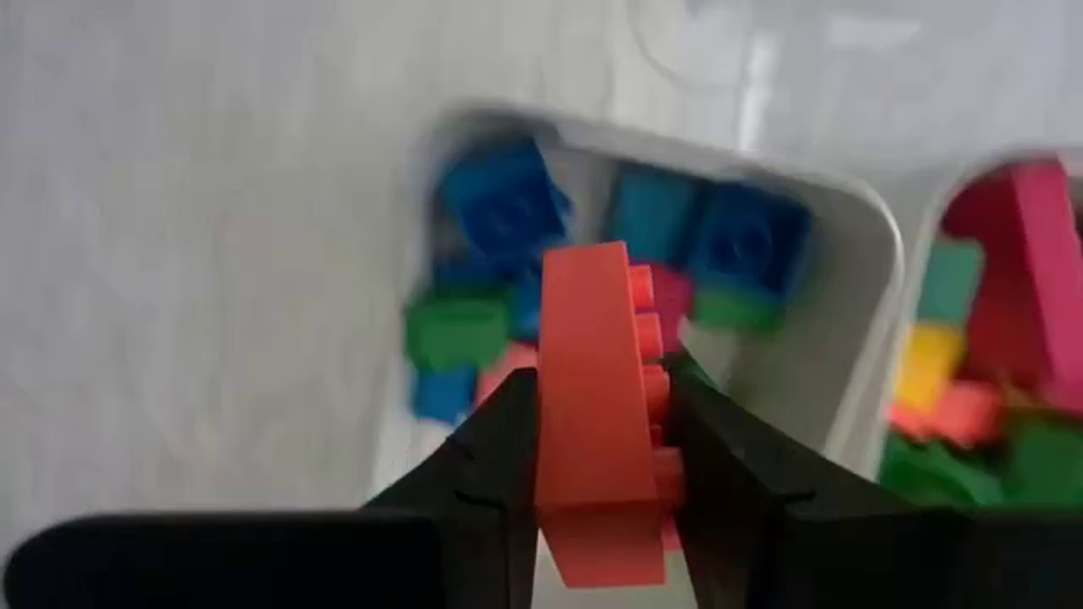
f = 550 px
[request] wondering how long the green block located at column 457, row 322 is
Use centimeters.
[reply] 3.2
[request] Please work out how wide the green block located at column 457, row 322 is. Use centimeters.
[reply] 2.2
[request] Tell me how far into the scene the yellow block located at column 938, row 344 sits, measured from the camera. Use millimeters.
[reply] 181
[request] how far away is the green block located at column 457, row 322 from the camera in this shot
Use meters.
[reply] 0.170
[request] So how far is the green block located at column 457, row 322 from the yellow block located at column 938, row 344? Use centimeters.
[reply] 15.8
